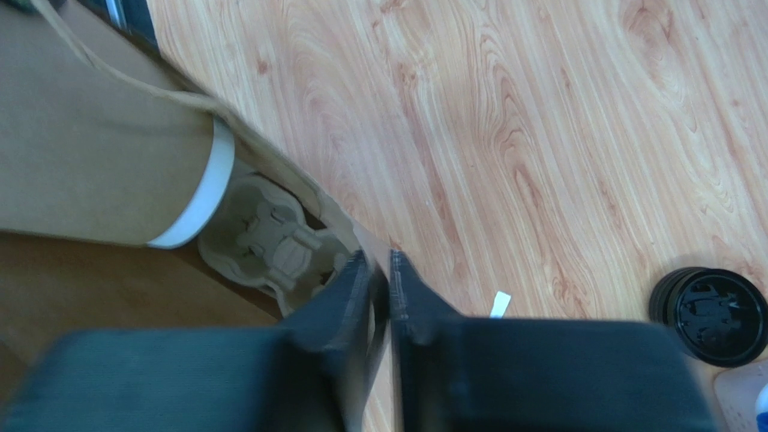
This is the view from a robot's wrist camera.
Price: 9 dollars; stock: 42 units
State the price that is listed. 9 dollars
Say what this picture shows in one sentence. A gripper's dark, blurry jaws reach over an open cardboard box with a molded tray and a white-rimmed item inside, while a round black object sits off to the right on a wood-grain surface.
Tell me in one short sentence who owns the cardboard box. I can't tell who owns it from the photo.
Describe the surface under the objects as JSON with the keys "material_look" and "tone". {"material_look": "wood grain", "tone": "light brown"}
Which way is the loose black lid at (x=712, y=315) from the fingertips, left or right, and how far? 32.9 cm to the right
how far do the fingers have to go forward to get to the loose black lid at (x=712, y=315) approx. 8.2 cm
